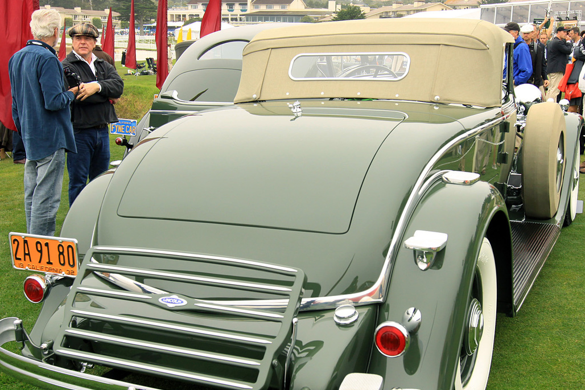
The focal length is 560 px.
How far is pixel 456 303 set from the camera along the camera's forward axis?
2.20 metres

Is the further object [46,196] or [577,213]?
[577,213]

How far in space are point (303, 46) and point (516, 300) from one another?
2143mm

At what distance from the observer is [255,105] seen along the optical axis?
3.65 m

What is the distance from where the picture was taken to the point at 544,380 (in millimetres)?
2977

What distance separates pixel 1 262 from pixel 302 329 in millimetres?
3865

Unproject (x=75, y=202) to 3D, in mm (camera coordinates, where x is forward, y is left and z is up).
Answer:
(3119, 1183, -43)

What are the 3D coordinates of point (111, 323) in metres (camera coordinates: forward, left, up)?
(2.32, 0.74, -0.53)

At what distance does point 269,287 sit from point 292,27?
2.52 meters

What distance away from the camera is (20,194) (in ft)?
24.7

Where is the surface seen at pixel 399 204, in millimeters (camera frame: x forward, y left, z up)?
(2419, -465, -40)

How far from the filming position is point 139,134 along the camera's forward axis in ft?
19.6

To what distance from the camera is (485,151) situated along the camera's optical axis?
3.50 m

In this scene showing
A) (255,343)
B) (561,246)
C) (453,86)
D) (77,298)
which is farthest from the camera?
(561,246)

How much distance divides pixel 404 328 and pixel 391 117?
1.29m

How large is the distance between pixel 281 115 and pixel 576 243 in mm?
3671

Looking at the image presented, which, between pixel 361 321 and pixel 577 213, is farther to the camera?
pixel 577 213

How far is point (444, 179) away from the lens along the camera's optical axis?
269cm

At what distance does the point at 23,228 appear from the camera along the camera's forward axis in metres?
6.07

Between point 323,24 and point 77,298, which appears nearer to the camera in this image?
point 77,298

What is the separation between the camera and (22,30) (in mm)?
5083

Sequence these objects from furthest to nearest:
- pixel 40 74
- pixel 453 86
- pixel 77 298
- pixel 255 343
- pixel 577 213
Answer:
pixel 577 213
pixel 40 74
pixel 453 86
pixel 77 298
pixel 255 343

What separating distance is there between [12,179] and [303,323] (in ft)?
24.9
